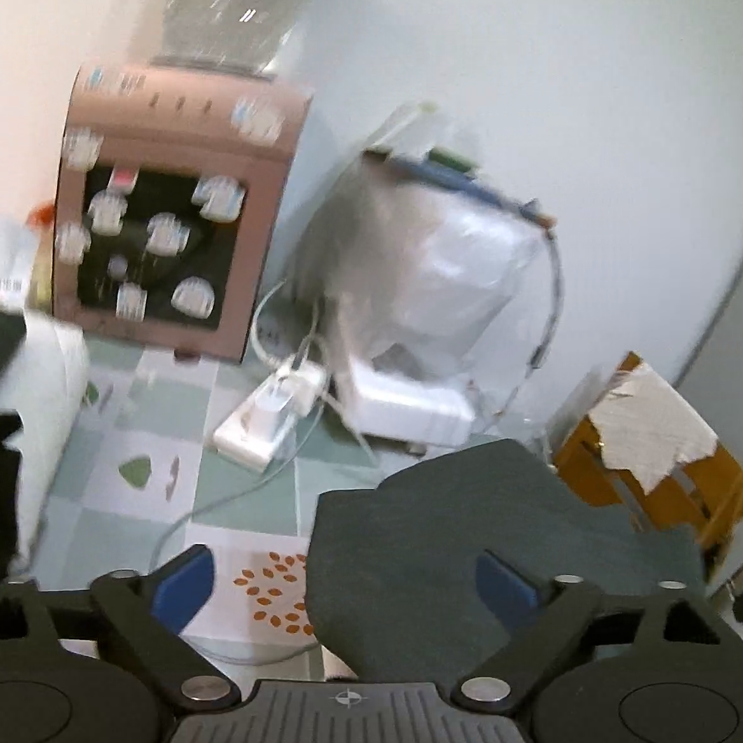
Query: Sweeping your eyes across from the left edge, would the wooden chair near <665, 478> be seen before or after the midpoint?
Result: After.
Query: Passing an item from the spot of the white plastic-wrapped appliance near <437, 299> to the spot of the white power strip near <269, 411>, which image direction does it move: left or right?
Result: Left.
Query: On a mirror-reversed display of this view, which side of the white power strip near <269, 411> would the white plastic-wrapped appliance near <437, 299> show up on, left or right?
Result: Left.
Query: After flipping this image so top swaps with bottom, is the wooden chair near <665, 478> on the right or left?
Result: Right.
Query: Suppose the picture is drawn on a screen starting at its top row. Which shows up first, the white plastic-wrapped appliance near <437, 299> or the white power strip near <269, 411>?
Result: The white plastic-wrapped appliance.
